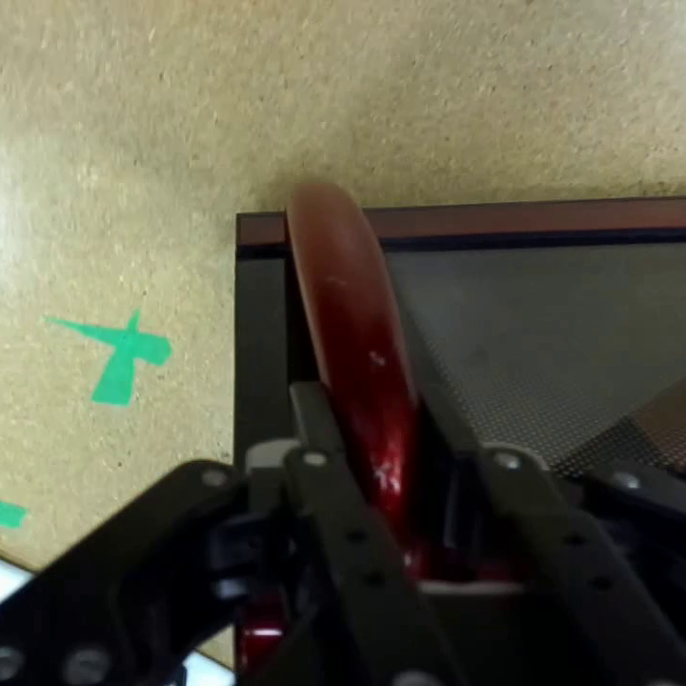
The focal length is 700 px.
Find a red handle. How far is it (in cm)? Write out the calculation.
Location: (346, 295)
Edges: (327, 388), (410, 369)
Size in the image = sqrt((410 - 327)^2 + (388 - 369)^2) = 85 px
Actual size: about 1.9 cm
Distance from the camera = focal length * actual size / size in the image = 700 * 1.9 / 85 = 15.6 cm
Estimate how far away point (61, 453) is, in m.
0.47
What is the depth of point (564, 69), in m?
0.36
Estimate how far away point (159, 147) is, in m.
0.37
